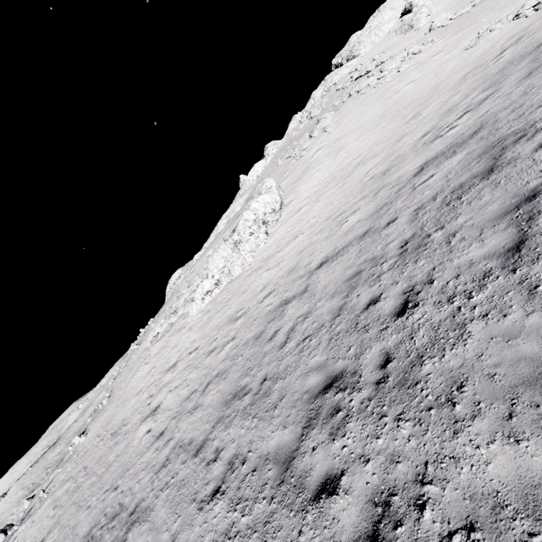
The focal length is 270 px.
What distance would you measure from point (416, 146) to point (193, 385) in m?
16.1

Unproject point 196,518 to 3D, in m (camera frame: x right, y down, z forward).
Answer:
(-1.67, 5.51, 6.02)

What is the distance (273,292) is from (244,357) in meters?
3.76

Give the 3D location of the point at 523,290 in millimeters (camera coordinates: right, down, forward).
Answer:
(3950, 311, 4234)

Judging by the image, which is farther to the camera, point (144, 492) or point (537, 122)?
point (144, 492)

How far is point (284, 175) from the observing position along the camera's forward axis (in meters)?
28.8

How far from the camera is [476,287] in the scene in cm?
496

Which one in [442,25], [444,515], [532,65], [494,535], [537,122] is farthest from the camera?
[442,25]

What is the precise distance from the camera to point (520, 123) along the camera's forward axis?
8.49 m

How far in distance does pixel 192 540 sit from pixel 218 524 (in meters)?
0.84

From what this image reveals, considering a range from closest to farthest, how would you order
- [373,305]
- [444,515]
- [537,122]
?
[444,515] → [373,305] → [537,122]

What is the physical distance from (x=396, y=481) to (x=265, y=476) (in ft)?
9.35

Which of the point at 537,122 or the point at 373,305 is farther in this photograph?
the point at 537,122

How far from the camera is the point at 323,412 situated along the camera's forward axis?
543cm

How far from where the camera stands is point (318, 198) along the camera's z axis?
1925cm

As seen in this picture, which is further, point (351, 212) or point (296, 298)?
point (351, 212)

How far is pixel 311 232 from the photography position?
1569 centimetres

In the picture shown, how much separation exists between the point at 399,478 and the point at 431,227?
633cm

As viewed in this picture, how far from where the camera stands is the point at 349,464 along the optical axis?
13.8 ft

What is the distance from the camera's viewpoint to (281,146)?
43938mm

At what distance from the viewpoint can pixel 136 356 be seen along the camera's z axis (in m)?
24.8

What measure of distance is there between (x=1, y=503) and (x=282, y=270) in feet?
330

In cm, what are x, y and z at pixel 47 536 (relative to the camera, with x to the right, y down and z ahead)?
(-1045, 1239, 1265)
